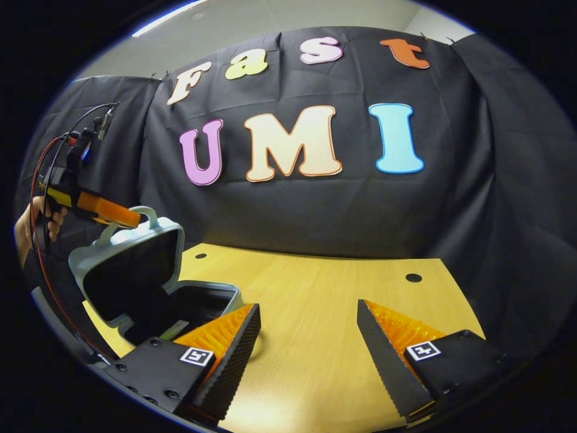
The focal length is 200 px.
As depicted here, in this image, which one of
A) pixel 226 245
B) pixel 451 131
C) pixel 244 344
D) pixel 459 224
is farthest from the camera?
pixel 226 245

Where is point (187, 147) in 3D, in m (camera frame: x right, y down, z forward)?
(-0.479, -0.366, 0.769)

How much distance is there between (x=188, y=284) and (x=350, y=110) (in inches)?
32.11

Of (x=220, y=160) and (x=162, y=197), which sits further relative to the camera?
(x=162, y=197)

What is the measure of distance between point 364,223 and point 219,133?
707mm

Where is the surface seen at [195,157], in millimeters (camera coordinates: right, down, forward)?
(-419, -298, 766)

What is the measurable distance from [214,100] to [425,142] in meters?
0.903

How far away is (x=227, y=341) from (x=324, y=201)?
0.618 metres

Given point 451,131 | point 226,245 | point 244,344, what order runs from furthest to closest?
point 226,245 → point 451,131 → point 244,344

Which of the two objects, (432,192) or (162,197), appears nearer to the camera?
(432,192)

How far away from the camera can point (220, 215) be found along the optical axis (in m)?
0.800

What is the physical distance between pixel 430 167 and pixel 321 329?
66.2 centimetres

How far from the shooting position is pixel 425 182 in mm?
544

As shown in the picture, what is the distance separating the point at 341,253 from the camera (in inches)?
27.70

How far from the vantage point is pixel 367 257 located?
2.230ft

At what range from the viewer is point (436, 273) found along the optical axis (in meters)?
0.494

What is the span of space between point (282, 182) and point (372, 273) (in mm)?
472

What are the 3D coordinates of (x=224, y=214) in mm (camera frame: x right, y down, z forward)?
(-269, -10, 792)

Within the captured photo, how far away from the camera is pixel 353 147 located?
0.597 meters

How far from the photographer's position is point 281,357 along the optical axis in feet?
0.952

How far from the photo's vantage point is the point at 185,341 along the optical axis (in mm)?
81

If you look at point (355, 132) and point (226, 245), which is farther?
point (226, 245)

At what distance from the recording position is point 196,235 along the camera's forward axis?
88.7cm
